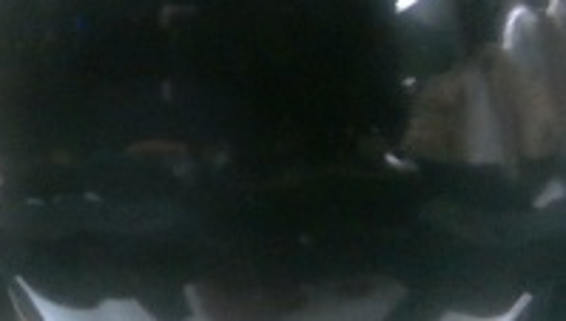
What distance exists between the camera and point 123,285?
6.0 cm

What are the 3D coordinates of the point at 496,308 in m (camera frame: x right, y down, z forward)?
(0.021, 0.014, 0.067)

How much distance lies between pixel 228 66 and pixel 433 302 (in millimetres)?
31

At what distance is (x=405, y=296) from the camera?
62mm

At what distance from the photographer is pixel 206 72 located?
0.165ft

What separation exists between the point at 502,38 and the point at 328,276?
0.026 meters

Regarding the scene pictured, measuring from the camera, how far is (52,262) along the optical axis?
0.061 m

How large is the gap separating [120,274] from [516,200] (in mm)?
37

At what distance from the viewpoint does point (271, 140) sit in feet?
0.172

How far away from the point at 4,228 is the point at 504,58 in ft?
0.166

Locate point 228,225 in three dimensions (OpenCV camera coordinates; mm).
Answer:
(-5, 6, 56)

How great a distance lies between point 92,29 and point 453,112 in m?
0.031

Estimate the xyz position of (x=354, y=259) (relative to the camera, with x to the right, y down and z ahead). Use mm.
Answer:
(6, 9, 58)

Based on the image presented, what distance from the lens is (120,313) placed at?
63 millimetres

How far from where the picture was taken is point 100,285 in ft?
0.201

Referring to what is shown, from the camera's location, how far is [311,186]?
0.179ft

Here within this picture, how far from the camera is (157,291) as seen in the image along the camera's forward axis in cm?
6.0
